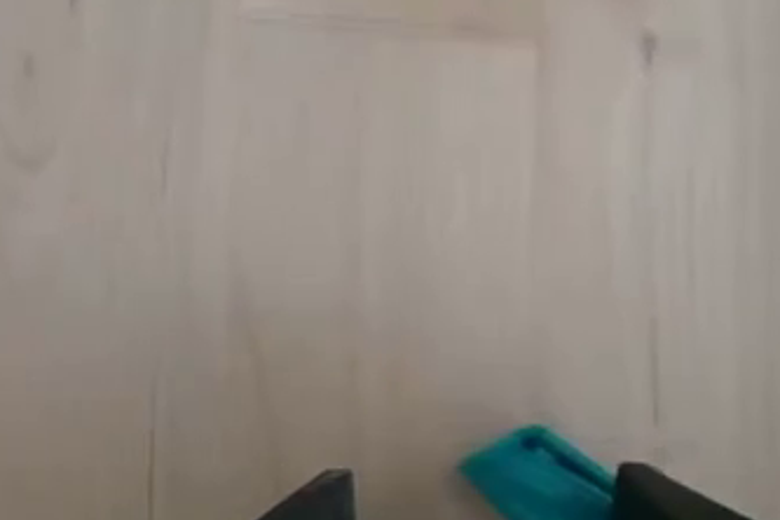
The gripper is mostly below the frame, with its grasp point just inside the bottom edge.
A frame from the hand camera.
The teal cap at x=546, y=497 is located 1.0 cm from the end effector's fingertips.
